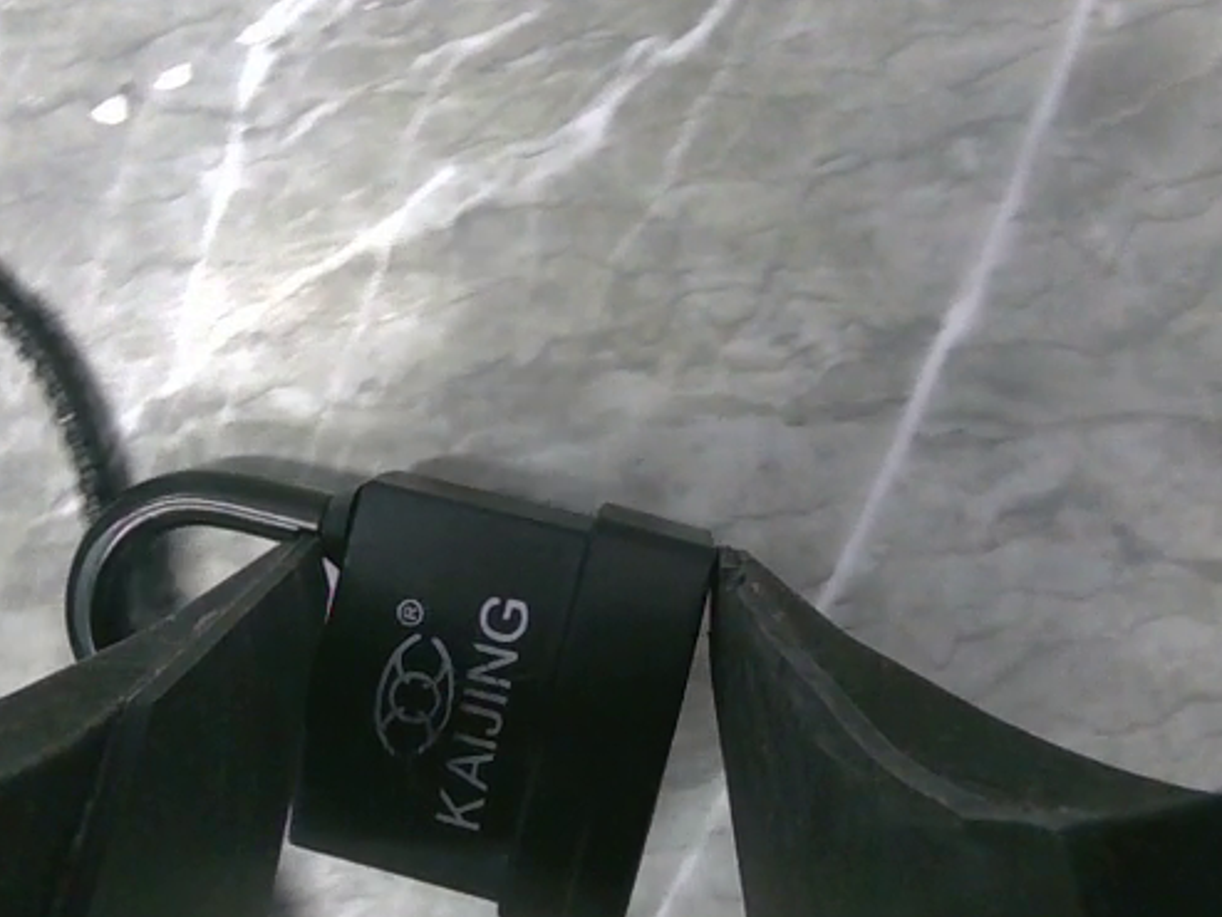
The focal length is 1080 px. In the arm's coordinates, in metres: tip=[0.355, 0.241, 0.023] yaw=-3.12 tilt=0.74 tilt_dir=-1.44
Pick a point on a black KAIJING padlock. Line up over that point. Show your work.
Black KAIJING padlock: pixel (514, 618)
Where the gripper would land: (510, 569)
Error right in the image ≈ 0.002 m
Error up in the image ≈ -0.004 m
Image right, in the arm's axes = (cos(yaw), sin(yaw)) = (cos(-3.12), sin(-3.12)) = (-1.000, -0.022)
Image up, in the arm's axes = (-sin(yaw), cos(yaw)) = (0.022, -1.000)
Move = error right × image right + error up × image up = 0.002 × (-1.000, -0.022) + (-0.004) × (0.022, -1.000) = (-0.002, 0.004) m
Goal = tip + move = (0.355, 0.241) + (-0.002, 0.004) = (0.353, 0.245) m
Length of the move = √((-0.002)² + 0.004²) = 0.004 m
Lined up before moving (within 0.02 m)? 0.004 < 0.02, so yes
